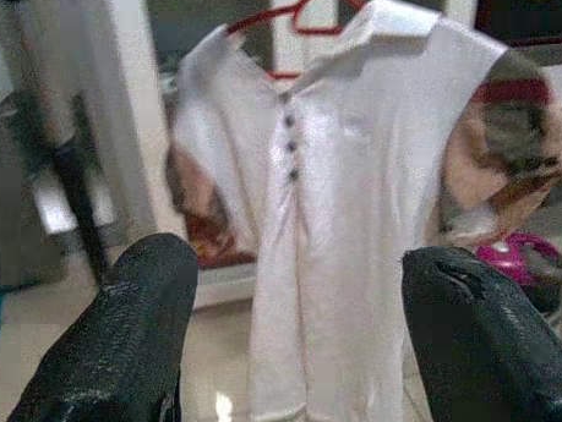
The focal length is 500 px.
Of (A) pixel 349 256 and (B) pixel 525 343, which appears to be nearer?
(B) pixel 525 343

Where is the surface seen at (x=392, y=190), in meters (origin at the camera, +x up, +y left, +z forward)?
(0.019, -0.106, 0.478)

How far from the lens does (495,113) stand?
413mm

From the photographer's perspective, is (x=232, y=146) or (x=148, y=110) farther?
(x=148, y=110)

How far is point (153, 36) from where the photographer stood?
0.907 m

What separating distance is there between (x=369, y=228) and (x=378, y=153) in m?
0.082

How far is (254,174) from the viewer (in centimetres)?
56.6

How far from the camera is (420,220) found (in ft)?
1.583

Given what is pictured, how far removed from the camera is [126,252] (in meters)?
0.092

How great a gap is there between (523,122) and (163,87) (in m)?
0.710

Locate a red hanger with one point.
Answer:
[295,9]

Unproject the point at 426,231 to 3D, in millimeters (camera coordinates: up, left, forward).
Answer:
(-21, -142, 490)

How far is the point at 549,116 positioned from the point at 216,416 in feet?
2.840

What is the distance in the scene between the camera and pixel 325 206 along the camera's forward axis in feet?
1.726

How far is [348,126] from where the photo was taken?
19.19 inches

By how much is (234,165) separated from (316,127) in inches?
4.98

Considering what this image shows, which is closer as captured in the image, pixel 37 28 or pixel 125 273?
pixel 125 273

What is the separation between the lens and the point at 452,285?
0.081 meters
